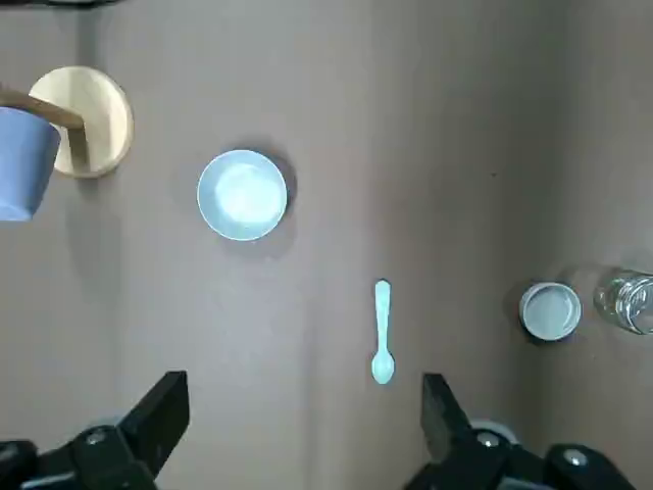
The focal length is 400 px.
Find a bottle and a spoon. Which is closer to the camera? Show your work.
Bottle: pixel (626, 300), depth ≈ 52.9 cm
Spoon: pixel (381, 332), depth ≈ 59.4 cm
Comparison: 52.9 < 59.4
Closer to the camera: bottle
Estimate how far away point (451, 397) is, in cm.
11.8
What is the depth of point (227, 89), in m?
0.55
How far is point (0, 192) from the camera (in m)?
0.40
